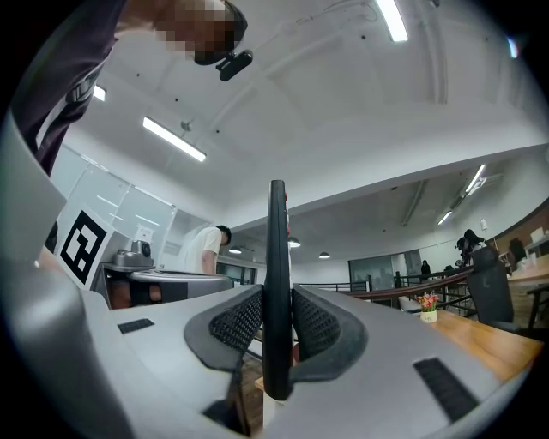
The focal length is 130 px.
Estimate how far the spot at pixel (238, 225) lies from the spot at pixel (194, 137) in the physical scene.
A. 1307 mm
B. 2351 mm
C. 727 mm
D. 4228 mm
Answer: B. 2351 mm
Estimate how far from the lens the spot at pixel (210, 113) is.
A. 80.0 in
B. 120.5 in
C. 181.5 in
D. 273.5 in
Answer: A. 80.0 in
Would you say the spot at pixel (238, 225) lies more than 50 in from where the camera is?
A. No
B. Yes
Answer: B. Yes
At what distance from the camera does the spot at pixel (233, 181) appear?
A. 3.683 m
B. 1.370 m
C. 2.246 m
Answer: A. 3.683 m
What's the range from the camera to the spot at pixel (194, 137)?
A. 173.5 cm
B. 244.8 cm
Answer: B. 244.8 cm
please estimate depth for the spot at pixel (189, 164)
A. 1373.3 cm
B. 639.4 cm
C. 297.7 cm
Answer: C. 297.7 cm
